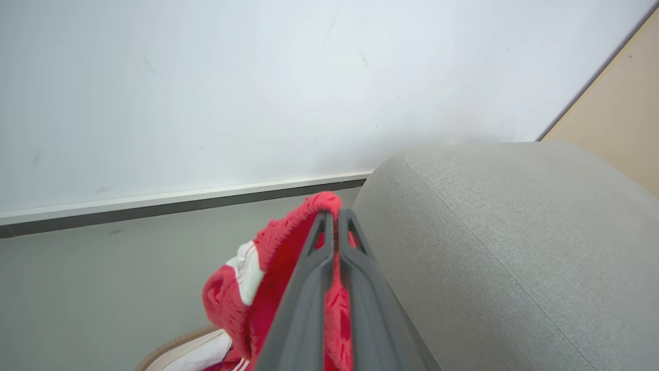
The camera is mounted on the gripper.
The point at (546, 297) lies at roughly 35.7 cm from the camera.
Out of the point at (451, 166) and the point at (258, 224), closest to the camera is the point at (451, 166).
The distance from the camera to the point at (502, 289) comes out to 37.9 cm.
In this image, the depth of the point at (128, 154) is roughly 50.3 cm.
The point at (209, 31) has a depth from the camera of 42.3 cm.
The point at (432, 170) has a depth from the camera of 51.0 cm.
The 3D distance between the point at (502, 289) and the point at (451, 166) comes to 25.0 cm.
